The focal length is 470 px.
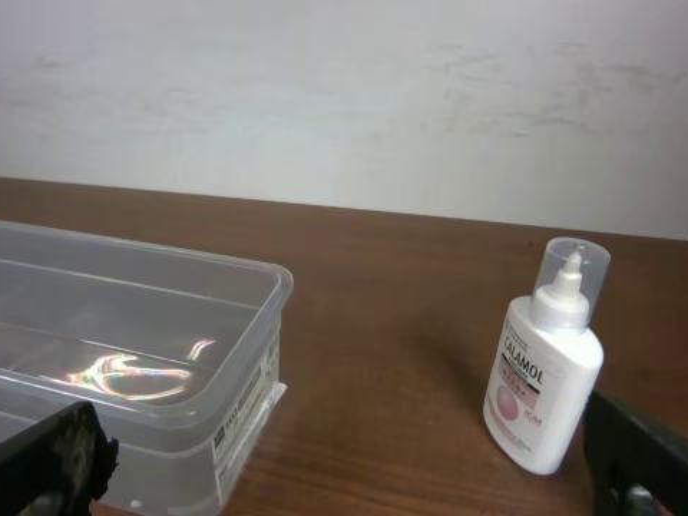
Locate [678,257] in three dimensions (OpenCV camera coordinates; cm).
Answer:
(38.2, -0.1, 54.3)

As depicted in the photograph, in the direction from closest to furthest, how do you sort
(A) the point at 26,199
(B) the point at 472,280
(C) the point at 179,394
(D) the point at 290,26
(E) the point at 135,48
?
(C) the point at 179,394 < (B) the point at 472,280 < (D) the point at 290,26 < (E) the point at 135,48 < (A) the point at 26,199

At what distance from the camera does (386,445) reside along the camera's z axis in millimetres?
301

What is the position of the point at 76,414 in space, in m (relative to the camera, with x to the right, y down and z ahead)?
(-0.049, 0.029, 0.082)

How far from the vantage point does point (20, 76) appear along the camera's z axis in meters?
0.633

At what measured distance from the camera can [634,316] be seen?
1.432ft

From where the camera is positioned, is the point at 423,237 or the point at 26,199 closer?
the point at 423,237

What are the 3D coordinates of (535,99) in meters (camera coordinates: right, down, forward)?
(0.218, -0.181, 0.538)

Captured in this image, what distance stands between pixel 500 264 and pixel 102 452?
0.480 m

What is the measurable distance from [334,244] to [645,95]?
0.376 metres

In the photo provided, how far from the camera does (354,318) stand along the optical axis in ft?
1.374

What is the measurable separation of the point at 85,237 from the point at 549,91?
49.8cm

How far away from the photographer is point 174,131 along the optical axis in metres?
0.633

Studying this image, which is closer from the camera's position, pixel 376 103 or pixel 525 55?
pixel 525 55

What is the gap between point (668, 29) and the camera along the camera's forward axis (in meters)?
0.483

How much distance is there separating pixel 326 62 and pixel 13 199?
0.480 m

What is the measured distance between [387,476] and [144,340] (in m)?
0.217

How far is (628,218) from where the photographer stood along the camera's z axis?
58.1 cm

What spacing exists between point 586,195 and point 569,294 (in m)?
0.394

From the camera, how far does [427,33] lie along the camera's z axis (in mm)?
526

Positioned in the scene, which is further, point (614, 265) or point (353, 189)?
point (353, 189)

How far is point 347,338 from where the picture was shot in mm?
394

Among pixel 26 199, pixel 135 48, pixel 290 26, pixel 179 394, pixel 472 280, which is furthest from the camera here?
pixel 26 199
